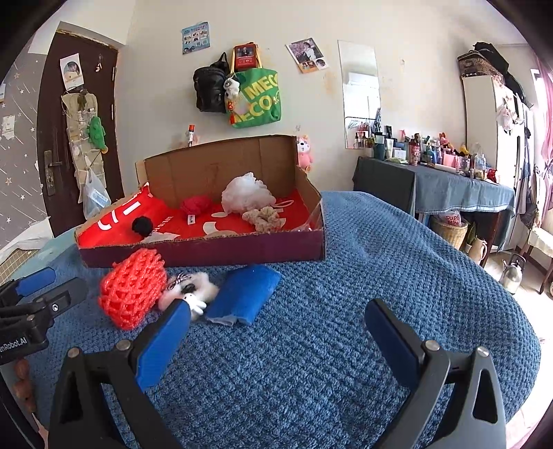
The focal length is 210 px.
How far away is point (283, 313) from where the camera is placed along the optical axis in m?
0.17

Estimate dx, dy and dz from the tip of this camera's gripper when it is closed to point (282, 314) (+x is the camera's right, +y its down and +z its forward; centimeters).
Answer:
(0.3, 2.4, 3.5)

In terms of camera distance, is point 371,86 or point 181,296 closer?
point 181,296

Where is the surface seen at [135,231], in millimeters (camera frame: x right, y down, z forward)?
(-241, -15, 303)

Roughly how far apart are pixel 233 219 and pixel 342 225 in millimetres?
184

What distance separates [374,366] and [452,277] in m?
0.14

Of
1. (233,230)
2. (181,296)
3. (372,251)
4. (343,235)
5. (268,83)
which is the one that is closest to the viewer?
(181,296)

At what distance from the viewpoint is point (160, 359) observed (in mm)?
70

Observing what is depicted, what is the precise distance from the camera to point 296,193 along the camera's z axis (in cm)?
41.3

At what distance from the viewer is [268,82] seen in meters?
1.01

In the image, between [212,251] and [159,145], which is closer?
[212,251]

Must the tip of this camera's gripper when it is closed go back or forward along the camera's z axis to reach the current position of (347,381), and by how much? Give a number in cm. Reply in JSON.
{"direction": "back", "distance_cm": 2.6}

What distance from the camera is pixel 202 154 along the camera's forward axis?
411 millimetres

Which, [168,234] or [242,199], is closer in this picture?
[168,234]

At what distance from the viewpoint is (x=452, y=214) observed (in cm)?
106.8

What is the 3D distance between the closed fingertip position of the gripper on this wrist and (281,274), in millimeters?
86

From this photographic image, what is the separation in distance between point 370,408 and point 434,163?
1596 millimetres

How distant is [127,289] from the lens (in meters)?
0.13

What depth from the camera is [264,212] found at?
29.7 cm

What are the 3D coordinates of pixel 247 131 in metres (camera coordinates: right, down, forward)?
(-0.194, -0.719, 1.265)

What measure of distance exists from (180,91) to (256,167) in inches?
50.10

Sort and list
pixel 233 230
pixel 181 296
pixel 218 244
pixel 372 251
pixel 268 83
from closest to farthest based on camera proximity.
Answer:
pixel 181 296 < pixel 218 244 < pixel 372 251 < pixel 233 230 < pixel 268 83

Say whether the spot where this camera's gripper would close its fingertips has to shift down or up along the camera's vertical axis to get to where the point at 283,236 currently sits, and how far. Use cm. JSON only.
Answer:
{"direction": "up", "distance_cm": 4.0}

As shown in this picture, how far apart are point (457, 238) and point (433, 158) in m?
0.59

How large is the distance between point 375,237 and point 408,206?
2.392 feet

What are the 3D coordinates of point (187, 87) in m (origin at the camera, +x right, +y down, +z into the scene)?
(-0.621, -1.052, 1.089)

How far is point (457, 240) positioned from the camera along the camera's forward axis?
1.11 metres
